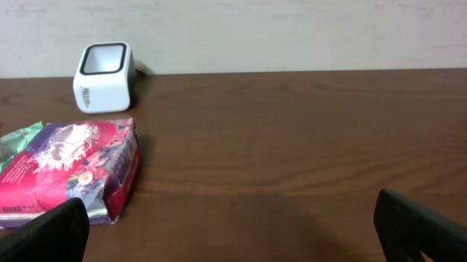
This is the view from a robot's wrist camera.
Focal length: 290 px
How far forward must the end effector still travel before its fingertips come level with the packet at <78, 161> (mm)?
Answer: ~171 millimetres
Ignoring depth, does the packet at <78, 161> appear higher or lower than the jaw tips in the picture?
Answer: higher
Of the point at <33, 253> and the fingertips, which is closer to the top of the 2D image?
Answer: the fingertips
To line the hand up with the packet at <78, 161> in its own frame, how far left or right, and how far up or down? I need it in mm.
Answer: left 150 millimetres / down 90 millimetres
